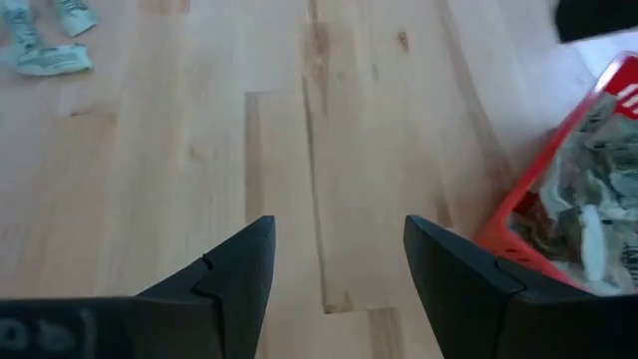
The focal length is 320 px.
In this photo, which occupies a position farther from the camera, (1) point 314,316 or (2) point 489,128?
(2) point 489,128

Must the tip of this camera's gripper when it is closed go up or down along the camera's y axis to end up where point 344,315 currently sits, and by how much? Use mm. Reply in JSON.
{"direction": "down", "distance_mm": 59}

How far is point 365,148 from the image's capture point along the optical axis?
224 millimetres

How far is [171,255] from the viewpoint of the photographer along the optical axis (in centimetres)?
19.1

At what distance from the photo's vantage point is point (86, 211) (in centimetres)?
19.8

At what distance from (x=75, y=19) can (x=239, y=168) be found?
7.04 inches

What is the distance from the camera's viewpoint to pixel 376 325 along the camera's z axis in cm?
18.3

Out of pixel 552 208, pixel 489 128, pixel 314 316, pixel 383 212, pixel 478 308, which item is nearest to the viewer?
pixel 478 308

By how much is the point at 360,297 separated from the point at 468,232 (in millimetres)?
80

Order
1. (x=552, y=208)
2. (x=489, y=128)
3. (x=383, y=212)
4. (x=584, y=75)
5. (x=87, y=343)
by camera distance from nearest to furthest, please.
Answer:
1. (x=87, y=343)
2. (x=552, y=208)
3. (x=383, y=212)
4. (x=489, y=128)
5. (x=584, y=75)

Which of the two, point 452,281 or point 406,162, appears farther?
point 406,162

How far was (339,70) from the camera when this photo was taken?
0.25 meters

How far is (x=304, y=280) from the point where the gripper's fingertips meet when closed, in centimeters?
9.3

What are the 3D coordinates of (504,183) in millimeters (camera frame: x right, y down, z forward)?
(127, 4, 218)

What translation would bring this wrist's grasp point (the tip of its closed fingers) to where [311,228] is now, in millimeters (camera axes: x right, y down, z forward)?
(-14, 13, 92)

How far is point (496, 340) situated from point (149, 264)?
185 millimetres

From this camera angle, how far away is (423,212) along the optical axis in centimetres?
20.9

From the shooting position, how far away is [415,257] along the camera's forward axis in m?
0.10

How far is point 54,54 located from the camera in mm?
228

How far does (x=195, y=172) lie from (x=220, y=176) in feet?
0.05

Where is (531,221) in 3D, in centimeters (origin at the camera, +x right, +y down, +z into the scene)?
(12.6, 2.6, 18.9)

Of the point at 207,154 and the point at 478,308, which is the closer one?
the point at 478,308

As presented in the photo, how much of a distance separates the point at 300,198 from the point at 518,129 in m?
0.17

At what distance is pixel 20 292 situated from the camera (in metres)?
0.18

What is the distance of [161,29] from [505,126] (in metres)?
0.27

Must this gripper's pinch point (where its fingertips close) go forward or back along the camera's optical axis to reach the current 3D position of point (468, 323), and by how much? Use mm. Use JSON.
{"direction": "back", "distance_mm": 37}

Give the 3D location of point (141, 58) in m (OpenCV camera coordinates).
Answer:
(-0.132, -0.090, 0.242)
